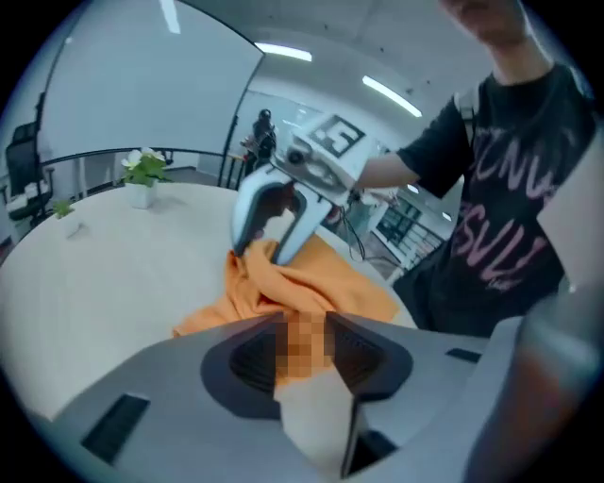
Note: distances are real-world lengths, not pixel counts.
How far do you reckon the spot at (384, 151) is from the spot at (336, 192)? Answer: 4061 mm
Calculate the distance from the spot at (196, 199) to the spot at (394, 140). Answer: 4269 mm
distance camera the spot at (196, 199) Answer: 389 mm
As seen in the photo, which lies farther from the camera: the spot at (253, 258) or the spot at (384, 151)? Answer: the spot at (384, 151)
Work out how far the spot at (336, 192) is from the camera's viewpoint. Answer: 155 mm
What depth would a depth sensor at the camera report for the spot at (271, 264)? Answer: 126 mm
